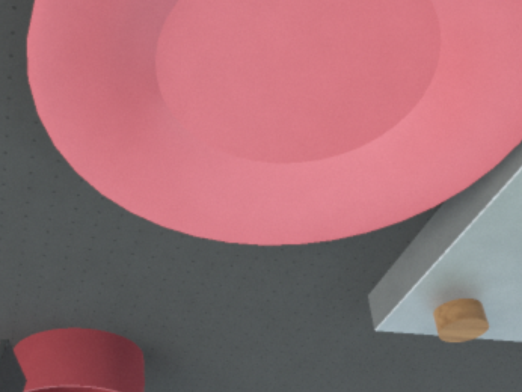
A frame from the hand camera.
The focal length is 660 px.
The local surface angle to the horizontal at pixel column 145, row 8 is 27°.
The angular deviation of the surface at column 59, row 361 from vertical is 2°.
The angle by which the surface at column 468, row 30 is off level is 27°.
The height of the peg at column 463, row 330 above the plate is 0.010 metres.
